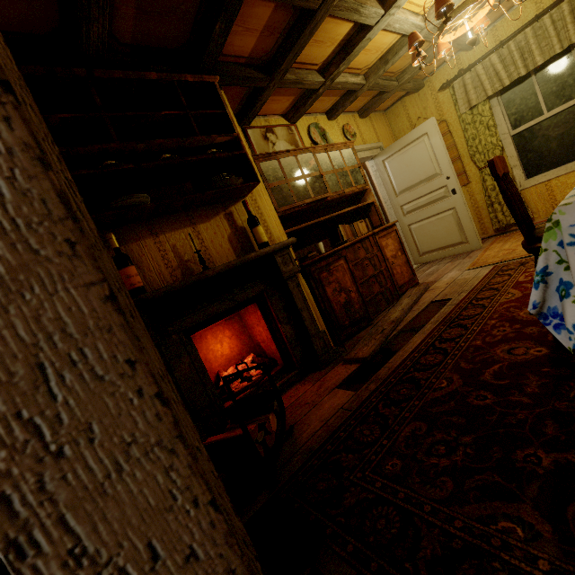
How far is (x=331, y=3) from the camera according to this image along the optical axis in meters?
2.32

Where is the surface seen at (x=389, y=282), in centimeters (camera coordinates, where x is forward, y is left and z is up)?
(372, -132, 6)

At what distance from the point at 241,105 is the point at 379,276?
2.64m

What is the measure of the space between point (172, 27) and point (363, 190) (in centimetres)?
284

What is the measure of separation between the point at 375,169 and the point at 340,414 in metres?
4.63

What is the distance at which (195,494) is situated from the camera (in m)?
0.46

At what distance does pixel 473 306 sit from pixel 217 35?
303cm

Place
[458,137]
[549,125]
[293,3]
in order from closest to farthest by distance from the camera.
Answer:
[293,3], [549,125], [458,137]

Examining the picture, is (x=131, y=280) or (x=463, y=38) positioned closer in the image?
(x=131, y=280)

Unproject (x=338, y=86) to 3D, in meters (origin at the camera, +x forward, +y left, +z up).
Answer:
(3.67, -0.65, 2.56)

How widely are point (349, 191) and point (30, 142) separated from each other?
373 cm

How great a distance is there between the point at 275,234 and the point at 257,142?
5.08 ft

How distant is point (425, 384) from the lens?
1.77 metres

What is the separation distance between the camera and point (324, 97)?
403cm

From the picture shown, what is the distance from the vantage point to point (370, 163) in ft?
17.2

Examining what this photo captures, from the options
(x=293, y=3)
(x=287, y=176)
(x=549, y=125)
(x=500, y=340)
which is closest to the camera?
(x=500, y=340)

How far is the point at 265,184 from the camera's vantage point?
3.04m

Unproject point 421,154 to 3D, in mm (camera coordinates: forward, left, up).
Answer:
(4520, -2111, 2083)

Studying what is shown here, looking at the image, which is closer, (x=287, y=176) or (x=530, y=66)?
(x=287, y=176)

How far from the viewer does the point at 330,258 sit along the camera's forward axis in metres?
3.11

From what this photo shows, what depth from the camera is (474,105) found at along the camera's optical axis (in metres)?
4.40

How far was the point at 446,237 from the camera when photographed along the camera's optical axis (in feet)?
15.5

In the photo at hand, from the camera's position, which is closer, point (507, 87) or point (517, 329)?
point (517, 329)
